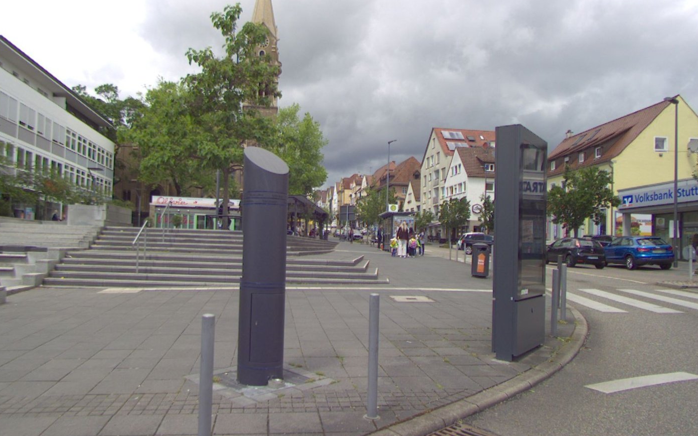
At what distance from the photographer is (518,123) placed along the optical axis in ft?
19.1

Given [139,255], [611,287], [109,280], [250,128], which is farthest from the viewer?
[250,128]

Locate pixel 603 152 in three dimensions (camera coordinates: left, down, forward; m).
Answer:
(-22.67, -5.63, 47.35)

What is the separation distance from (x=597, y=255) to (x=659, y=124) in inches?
994

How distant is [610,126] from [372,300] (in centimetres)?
5034

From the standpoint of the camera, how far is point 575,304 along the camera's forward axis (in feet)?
34.6

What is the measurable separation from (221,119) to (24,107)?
30195 millimetres

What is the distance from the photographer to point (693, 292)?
13.2 m

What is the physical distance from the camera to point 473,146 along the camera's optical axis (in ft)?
256

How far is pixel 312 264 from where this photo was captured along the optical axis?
13.7 m

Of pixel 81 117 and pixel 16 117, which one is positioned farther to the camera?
pixel 81 117

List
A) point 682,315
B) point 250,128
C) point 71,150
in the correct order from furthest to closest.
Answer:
point 71,150 → point 250,128 → point 682,315

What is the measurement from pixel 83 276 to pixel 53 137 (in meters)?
37.6

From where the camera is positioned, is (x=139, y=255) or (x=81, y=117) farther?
(x=81, y=117)

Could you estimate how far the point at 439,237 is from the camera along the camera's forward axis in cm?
7738

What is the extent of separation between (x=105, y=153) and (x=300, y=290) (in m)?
54.0

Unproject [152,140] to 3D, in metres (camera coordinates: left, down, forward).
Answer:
(7.23, -2.76, 17.58)

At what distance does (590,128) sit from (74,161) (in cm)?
5473

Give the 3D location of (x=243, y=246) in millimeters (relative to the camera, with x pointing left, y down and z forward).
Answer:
(3435, 904, 15676)

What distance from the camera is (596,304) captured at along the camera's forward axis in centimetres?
1106

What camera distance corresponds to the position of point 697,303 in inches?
440

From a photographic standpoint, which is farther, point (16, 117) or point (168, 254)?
point (16, 117)

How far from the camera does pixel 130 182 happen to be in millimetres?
73078
